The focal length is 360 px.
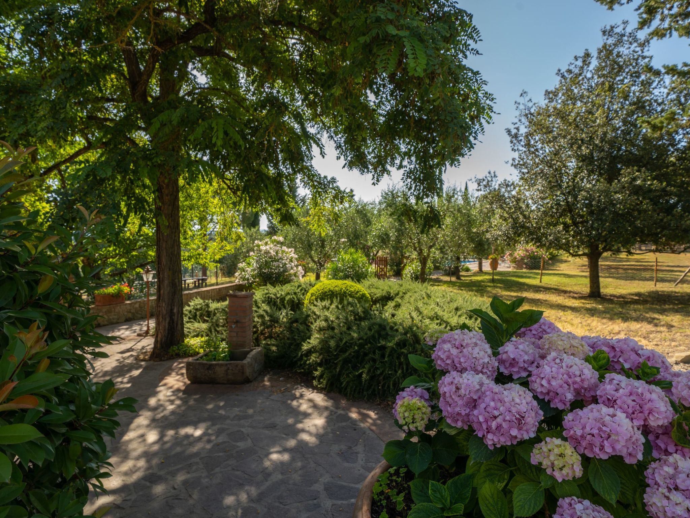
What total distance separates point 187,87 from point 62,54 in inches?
133

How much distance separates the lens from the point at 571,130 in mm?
13461

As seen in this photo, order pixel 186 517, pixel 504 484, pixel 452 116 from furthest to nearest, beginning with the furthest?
pixel 452 116, pixel 186 517, pixel 504 484

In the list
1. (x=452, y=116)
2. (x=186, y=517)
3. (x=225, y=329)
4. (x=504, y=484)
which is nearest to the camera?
(x=504, y=484)

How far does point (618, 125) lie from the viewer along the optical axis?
496 inches

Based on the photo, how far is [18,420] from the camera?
3.65 feet

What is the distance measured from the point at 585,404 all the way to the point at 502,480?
46cm

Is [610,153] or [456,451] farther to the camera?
[610,153]

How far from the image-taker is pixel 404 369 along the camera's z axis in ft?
16.0

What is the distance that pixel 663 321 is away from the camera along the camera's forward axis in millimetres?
9539

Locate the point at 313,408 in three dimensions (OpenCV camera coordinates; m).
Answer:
(-0.42, 2.00, 4.77)

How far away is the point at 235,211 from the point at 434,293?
559 centimetres

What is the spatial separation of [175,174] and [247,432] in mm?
3314

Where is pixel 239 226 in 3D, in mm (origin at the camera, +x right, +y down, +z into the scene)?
(-3085, -943, 10438)

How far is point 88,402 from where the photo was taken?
144 cm

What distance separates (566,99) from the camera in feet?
46.9

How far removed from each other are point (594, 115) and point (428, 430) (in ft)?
51.7

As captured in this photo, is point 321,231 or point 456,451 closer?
point 456,451

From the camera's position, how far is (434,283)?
19766mm

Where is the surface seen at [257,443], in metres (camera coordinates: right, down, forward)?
(-0.93, 1.97, 3.80)

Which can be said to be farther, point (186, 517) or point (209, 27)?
point (209, 27)

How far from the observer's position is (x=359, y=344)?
532cm

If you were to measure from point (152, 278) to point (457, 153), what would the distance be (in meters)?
12.4
